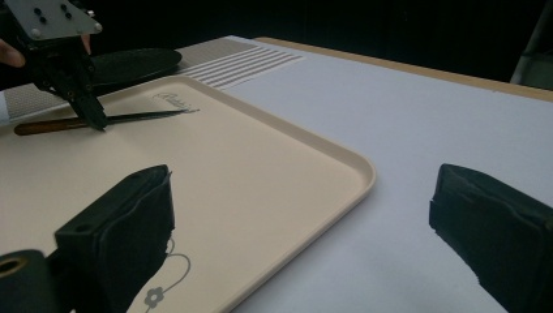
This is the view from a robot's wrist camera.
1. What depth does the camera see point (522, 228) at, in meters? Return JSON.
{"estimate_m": 0.062}
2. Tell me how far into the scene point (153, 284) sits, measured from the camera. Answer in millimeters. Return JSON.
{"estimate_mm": 170}
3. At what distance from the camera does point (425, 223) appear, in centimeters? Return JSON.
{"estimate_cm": 20.1}
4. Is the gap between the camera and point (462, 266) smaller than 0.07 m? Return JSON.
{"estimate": false}
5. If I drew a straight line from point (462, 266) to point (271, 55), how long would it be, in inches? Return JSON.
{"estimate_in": 19.2}
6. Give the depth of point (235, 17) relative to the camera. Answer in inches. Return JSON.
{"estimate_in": 33.3}
